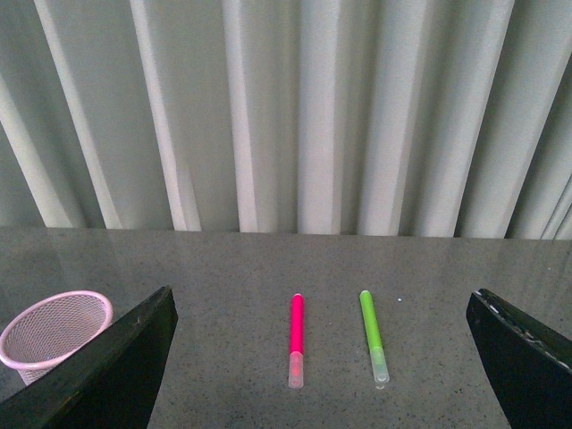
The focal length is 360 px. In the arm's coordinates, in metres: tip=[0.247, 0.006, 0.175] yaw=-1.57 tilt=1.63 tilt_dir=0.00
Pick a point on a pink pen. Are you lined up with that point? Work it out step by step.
Pink pen: pixel (297, 322)
Going straight down, the gripper lands: below the picture
Error right in the picture ~ -0.002 m
Error up in the picture ~ 0.256 m
Picture right, in the arm's axes = (cos(yaw), sin(yaw)) = (cos(-1.57), sin(-1.57)) = (0.001, -1.000)
Picture up, in the arm's axes = (-sin(yaw), cos(yaw)) = (1.000, 0.001)
Move = error right * picture right + error up * picture up = -0.002 * (0.001, -1.000) + 0.256 * (1.000, 0.001) = (0.256, 0.002) m
Target = tip + move = (0.247, 0.006) + (0.256, 0.002) = (0.503, 0.008) m
Length of the move = sqrt(0.256**2 + 0.002**2) = 0.256 m
Lined up (within 0.02 m)? 0.256 >= 0.02, so no
